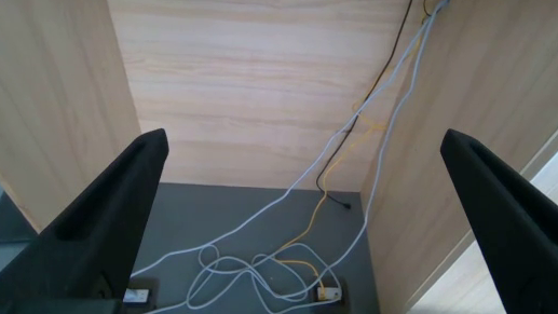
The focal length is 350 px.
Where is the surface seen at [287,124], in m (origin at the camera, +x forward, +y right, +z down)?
(1.061, 0.025, -0.090)

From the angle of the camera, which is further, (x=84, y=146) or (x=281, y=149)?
(x=281, y=149)

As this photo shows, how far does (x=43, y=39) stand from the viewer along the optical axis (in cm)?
59.8

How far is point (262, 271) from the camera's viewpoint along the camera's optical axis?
1083 millimetres

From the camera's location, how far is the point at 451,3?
0.745 m

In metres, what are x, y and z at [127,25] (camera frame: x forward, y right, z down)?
(0.845, -0.348, -0.302)

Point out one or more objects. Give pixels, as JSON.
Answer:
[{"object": "cables", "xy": [259, 267]}]

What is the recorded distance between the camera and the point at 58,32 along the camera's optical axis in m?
0.636

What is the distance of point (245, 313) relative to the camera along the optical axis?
1.016m

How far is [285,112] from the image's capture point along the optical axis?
1030 mm

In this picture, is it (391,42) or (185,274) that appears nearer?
(391,42)

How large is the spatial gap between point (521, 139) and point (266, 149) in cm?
72.3

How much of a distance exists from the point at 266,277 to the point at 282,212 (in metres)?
0.221

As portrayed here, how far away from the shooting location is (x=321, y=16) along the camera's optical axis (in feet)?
2.720

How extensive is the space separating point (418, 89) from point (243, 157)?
0.556 m

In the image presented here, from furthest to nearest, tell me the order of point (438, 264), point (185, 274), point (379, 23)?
point (185, 274) > point (379, 23) > point (438, 264)

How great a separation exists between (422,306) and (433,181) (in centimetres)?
29.9

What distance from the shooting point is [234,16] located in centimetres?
83.1
